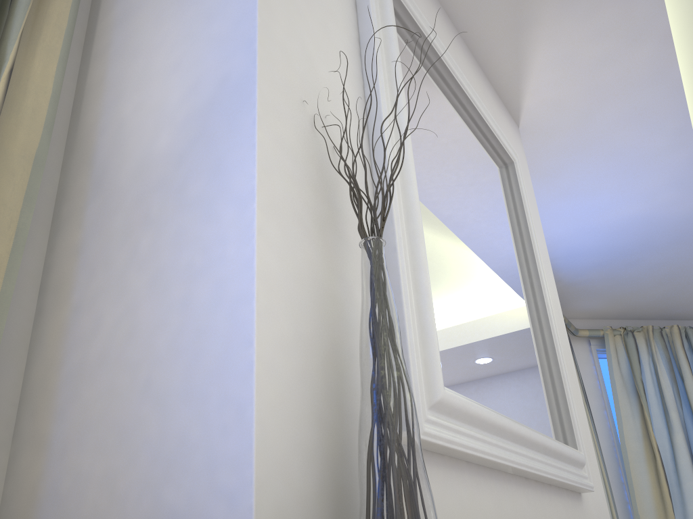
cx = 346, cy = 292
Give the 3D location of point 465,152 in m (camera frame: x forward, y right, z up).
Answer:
(1.33, 0.26, 0.31)

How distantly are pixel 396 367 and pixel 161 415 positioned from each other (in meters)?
0.23

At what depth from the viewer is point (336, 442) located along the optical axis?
1.98 feet

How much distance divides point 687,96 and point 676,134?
42 cm

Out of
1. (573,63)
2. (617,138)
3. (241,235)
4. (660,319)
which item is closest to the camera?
(241,235)

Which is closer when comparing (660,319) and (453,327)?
(453,327)

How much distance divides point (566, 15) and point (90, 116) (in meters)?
1.34

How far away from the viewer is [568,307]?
3.53m

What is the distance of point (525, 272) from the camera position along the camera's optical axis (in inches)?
57.9

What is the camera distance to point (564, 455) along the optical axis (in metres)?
1.19

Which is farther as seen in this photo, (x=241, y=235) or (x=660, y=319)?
(x=660, y=319)

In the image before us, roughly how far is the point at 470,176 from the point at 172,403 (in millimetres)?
916

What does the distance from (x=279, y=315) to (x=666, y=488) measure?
3.30 meters

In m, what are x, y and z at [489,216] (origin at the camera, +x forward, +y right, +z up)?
(1.34, 0.32, 0.17)

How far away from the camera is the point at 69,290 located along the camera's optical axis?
76 cm

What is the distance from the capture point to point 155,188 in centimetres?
72

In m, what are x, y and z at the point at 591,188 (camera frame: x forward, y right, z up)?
(2.42, 0.99, 0.42)

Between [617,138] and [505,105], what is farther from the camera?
[617,138]

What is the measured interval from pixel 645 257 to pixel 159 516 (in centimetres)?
299

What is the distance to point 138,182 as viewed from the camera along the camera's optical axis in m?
0.75

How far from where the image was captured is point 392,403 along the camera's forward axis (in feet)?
1.86

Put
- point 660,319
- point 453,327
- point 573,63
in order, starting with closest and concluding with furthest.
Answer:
point 453,327
point 573,63
point 660,319

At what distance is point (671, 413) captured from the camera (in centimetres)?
338
